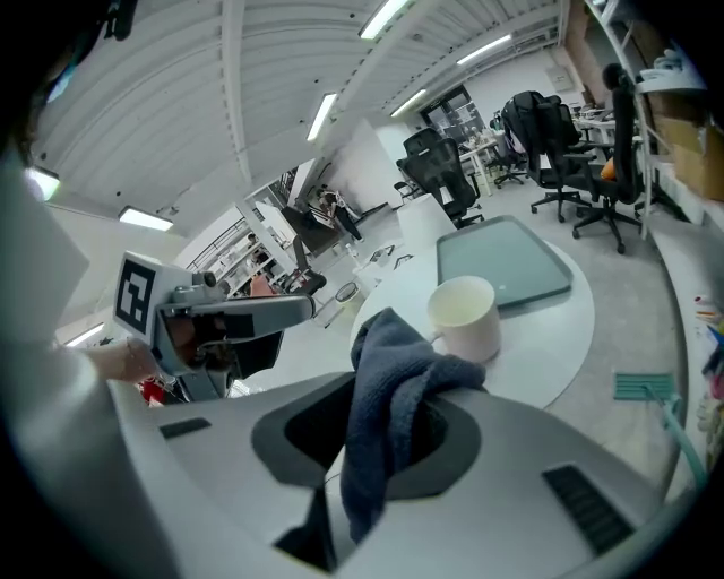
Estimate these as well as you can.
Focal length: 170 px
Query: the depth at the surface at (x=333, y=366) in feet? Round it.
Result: 4 ft
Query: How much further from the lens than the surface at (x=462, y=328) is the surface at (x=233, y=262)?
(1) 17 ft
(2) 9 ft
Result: (2) 9 ft
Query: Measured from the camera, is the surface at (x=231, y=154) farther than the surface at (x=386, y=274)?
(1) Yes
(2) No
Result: (1) Yes
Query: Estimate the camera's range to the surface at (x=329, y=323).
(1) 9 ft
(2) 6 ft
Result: (2) 6 ft
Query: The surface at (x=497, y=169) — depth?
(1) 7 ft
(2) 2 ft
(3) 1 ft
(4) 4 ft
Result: (1) 7 ft
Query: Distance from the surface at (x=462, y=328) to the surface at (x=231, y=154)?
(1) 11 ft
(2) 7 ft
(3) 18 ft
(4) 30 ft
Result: (1) 11 ft
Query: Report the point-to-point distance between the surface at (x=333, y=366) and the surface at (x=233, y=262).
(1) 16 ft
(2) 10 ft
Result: (2) 10 ft
